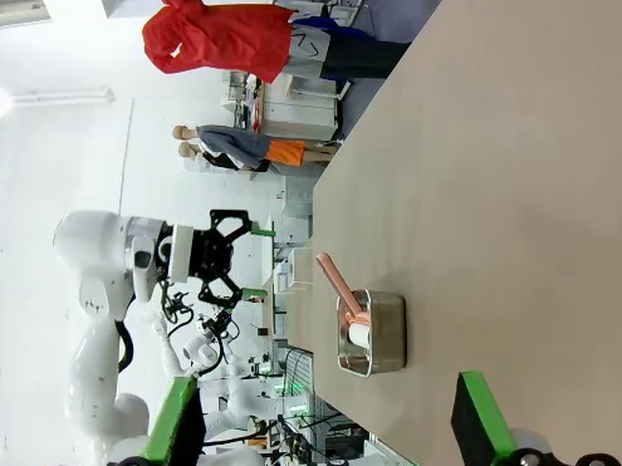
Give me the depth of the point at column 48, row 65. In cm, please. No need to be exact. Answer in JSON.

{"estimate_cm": 454}

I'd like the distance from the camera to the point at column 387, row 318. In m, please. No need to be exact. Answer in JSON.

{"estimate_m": 0.60}

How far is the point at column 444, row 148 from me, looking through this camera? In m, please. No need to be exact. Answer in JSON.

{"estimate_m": 0.52}

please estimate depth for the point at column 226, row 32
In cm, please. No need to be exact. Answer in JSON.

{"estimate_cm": 225}

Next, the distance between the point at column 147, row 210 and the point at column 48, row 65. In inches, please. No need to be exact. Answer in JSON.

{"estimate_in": 86}

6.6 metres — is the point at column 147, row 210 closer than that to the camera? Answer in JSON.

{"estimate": true}

